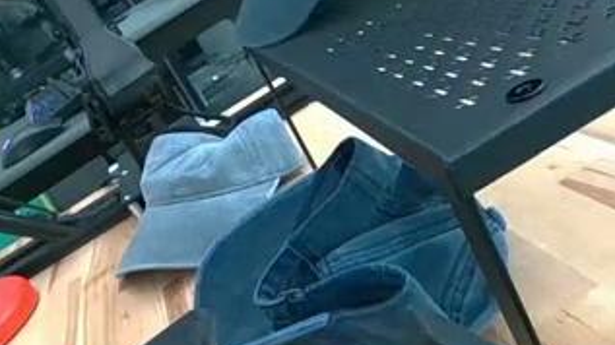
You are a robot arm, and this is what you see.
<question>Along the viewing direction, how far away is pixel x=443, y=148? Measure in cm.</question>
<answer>Its depth is about 16.1 cm.</answer>
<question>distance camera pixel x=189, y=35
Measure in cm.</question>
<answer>It's roughly 110.1 cm from the lens.</answer>
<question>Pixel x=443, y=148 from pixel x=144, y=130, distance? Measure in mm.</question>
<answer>Roughly 612 mm.</answer>
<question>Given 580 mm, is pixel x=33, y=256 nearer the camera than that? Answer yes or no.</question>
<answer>No.</answer>
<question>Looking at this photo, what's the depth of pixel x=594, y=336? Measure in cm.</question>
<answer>Looks like 29.0 cm.</answer>
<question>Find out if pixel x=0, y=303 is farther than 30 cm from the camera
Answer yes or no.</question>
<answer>Yes.</answer>
